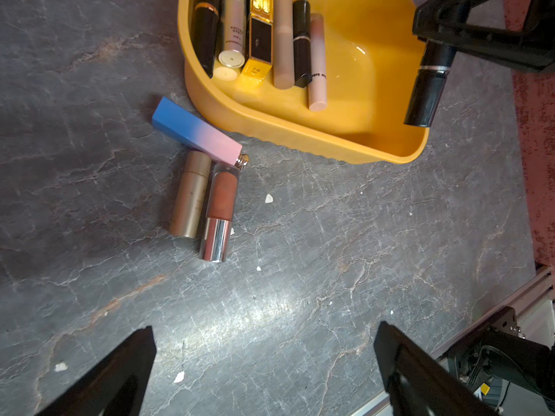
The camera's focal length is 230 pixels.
Question: Looking down the gripper's axis, how far ahead of the tips is the black lipstick seen at column 426, row 91 in inches? Roughly is fine.
Answer: 5 inches along the approach axis.

Question: How far past the fingertips, in the pointing direction, is the storage box seen at column 295, row 133 in inches? Roughly is fine.
Answer: Estimated 5 inches.

Question: By how much, and which way, is the black lipstick seen at column 426, row 91 off to the side of the gripper in inches? Roughly is fine.
Answer: 5 inches to the right, approximately.

Question: What left/right and up/down correction puts the storage box seen at column 295, row 133 dead ahead of the jaws in inches? Roughly is fine.
Answer: Move 1 inch to the right and 2 inches up.

